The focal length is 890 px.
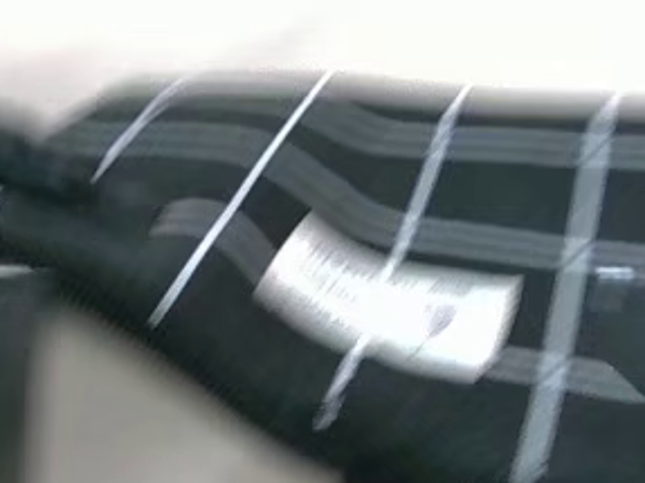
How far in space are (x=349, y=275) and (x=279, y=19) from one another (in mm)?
136

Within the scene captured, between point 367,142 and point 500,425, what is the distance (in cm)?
9.5

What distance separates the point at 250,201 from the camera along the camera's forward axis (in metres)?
0.23

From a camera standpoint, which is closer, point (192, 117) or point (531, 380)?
point (531, 380)

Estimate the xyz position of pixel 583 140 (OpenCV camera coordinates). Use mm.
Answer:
(67, -27, 238)

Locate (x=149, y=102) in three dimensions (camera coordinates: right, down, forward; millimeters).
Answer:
(-54, -44, 274)

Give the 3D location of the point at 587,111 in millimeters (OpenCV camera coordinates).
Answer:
(72, -36, 248)

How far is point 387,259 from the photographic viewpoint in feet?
0.71

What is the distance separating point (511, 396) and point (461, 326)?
0.068 ft

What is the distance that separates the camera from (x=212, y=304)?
203mm

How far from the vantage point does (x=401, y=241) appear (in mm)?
221

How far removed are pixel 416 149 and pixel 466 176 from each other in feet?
0.06

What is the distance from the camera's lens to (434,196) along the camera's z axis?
0.756ft

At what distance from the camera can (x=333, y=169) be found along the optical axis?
0.24 meters

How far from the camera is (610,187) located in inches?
8.82

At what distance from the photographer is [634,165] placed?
22.8cm

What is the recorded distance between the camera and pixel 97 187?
0.23m

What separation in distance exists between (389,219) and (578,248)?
0.04 meters

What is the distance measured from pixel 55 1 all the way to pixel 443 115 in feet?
0.63
